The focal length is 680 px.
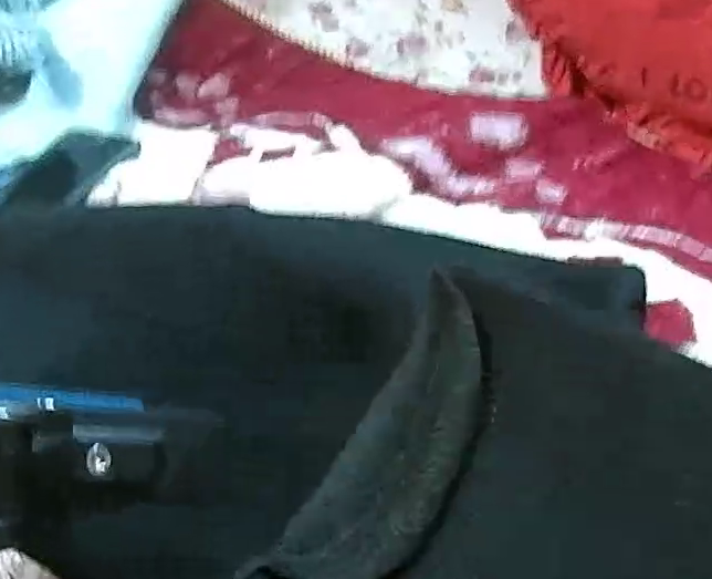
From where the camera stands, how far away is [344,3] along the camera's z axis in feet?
2.00

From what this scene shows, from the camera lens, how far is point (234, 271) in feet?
0.72

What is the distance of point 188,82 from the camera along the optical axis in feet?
1.65

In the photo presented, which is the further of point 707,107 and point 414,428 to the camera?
point 707,107

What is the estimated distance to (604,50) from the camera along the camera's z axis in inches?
15.56

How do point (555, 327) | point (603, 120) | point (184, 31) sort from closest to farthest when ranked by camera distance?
point (555, 327), point (603, 120), point (184, 31)

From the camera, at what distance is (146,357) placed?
209 mm

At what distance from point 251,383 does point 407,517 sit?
73 mm

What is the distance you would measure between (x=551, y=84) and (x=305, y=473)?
40.3cm

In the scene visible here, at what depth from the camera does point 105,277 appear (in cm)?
24.6

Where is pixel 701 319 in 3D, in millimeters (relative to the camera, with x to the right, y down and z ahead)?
(114, 3, 207)

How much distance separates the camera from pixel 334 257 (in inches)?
8.26

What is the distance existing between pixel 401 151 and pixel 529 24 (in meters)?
0.26

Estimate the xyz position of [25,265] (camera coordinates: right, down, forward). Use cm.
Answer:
(-14.3, -1.8, 27.8)

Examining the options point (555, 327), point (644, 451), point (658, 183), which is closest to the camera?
point (644, 451)

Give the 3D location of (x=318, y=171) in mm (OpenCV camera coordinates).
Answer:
(-17, -58, 329)

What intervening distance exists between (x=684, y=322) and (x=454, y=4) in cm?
43.0

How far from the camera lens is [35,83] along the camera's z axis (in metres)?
0.45

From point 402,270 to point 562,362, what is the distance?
68 millimetres

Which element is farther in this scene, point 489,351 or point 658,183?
point 658,183

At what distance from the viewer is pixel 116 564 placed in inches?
5.80

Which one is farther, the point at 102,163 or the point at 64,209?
the point at 102,163

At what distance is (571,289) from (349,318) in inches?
2.43
